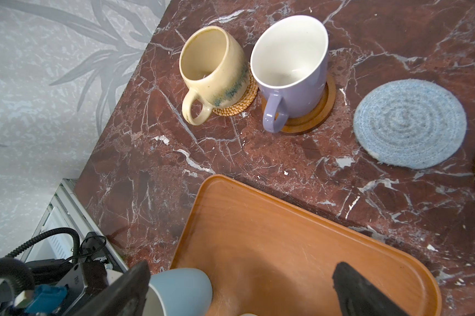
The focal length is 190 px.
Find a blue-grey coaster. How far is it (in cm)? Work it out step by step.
Position in the image: (409, 116)
Opposite edges: (402, 166), (418, 79)
Size in the image = √((418 - 402)² + (166 - 79)²) = 88 px
True size ≈ 10.4 cm
Distance = focal length · true size / size in the image = 190 · 10.4 / 88 = 22.5 cm
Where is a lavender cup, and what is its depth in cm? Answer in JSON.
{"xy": [288, 54], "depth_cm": 25.6}
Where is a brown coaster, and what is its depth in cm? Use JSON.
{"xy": [299, 125], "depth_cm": 27.3}
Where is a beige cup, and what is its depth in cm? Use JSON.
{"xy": [208, 60], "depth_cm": 31.8}
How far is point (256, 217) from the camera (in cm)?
27.7
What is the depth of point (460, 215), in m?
0.19
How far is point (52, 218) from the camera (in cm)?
50.3
